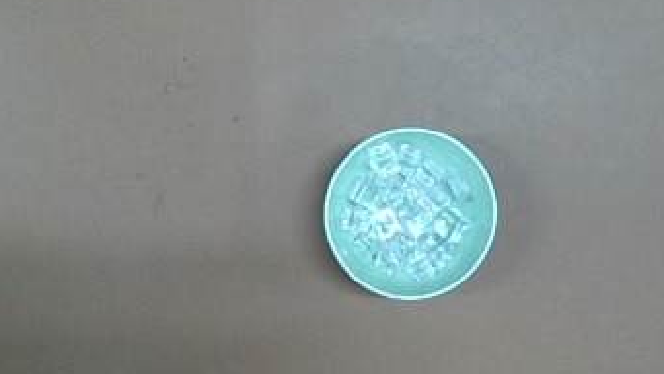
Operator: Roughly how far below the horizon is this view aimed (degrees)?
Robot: 86°
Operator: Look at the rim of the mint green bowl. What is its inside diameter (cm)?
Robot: 12.7 centimeters
